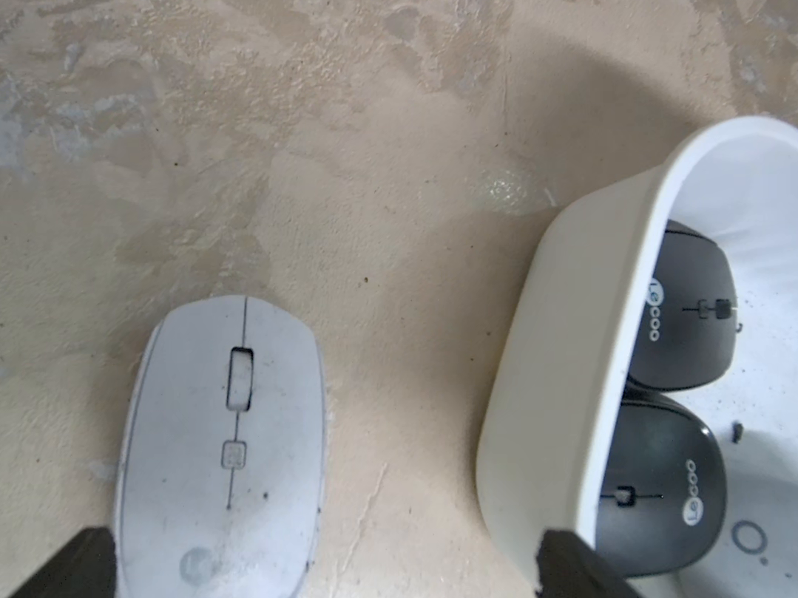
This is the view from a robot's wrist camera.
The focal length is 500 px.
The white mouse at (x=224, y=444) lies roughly 5 cm from the fingertips.
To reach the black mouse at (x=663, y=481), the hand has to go right.
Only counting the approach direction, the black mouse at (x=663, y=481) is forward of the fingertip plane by 6 cm.
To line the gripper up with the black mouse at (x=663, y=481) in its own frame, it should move 11 cm right and 5 cm down.
